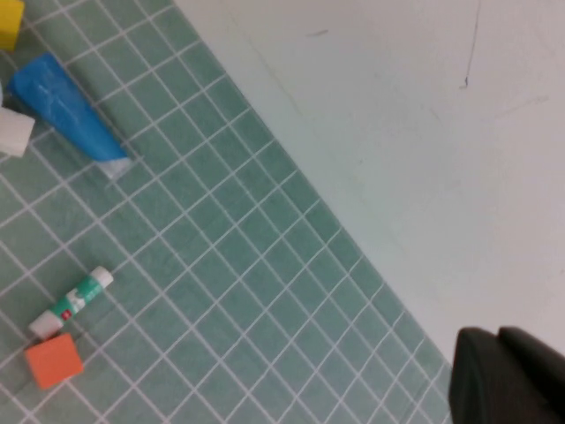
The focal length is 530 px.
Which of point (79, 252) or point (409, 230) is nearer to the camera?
point (79, 252)

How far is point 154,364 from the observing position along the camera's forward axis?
0.54 meters

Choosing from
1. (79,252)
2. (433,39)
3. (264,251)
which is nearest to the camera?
(433,39)

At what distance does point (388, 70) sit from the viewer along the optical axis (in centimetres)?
52.5

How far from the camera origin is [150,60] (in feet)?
2.04

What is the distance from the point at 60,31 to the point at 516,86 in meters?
0.46

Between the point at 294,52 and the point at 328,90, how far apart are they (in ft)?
0.18

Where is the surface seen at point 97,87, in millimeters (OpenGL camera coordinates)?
(-192, 142, -578)

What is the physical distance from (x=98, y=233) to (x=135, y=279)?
2.35 inches

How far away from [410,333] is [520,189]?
297mm

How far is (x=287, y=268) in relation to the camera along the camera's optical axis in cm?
65.7

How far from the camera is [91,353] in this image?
1.677 feet

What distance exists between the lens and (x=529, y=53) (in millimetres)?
433

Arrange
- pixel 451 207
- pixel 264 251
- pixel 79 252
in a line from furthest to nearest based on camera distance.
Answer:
pixel 264 251 > pixel 451 207 > pixel 79 252

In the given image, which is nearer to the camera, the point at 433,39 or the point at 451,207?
the point at 433,39

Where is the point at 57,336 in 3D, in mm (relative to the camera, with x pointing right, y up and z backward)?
(-188, -102, -465)

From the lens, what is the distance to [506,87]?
0.46m

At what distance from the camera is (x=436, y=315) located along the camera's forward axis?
2.358ft

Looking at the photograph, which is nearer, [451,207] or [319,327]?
[451,207]

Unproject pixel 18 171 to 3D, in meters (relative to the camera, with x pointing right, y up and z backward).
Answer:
(-0.246, 0.045, -0.514)

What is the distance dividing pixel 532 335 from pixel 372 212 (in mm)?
233

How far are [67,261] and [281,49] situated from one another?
0.32m

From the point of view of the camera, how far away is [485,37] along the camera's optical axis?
17.57 inches
